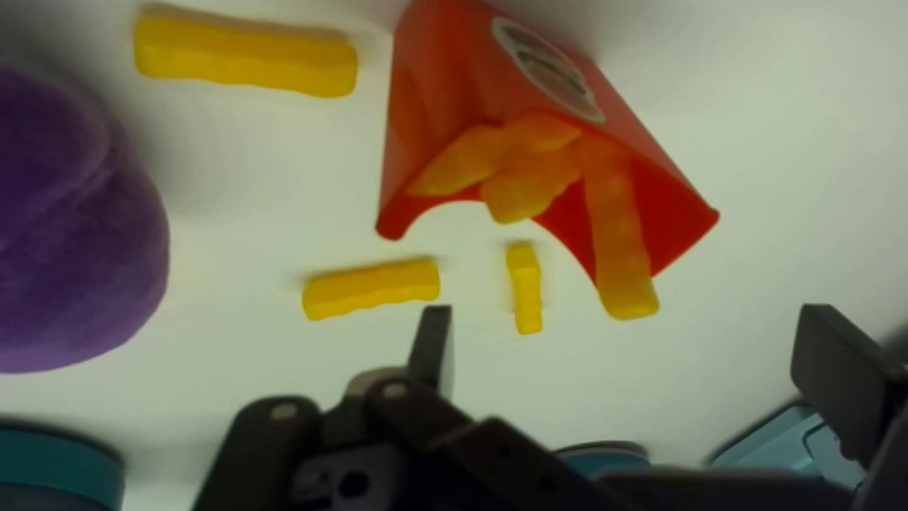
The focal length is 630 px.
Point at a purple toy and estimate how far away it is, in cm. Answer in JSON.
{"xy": [54, 222], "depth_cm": 13.8}
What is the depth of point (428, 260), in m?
0.252
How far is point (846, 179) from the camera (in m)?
0.266
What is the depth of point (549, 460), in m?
0.090
